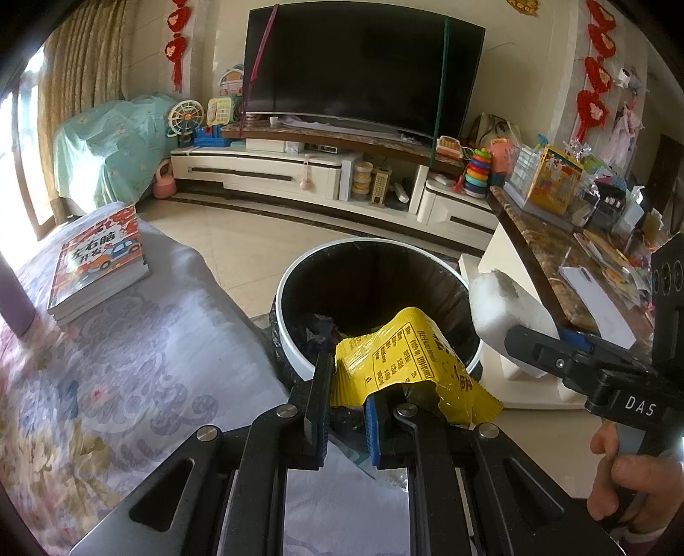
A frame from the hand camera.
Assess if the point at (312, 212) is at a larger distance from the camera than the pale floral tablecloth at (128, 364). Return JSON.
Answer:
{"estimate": true}
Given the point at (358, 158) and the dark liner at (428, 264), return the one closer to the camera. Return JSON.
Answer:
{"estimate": "dark liner at (428, 264)"}
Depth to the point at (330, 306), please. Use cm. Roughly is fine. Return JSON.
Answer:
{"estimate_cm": 31}
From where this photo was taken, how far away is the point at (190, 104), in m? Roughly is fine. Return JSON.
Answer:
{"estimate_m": 1.06}
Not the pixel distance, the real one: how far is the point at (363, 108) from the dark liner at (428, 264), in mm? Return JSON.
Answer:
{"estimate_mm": 1125}
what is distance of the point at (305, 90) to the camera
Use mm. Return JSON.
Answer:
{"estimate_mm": 1010}
